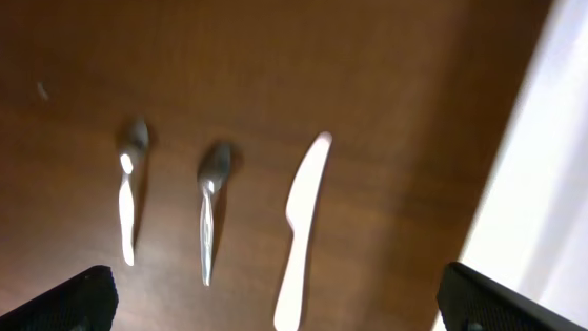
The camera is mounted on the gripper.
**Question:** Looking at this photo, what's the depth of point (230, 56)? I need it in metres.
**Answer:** 0.276 metres

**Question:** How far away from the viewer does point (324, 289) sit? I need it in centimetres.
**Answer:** 28.9 centimetres

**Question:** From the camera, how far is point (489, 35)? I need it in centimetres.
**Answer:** 24.0 centimetres

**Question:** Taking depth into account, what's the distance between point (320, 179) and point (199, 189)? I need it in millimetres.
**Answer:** 106 millimetres

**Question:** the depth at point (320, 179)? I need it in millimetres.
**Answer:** 275 millimetres

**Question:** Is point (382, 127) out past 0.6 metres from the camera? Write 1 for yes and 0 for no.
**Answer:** 0

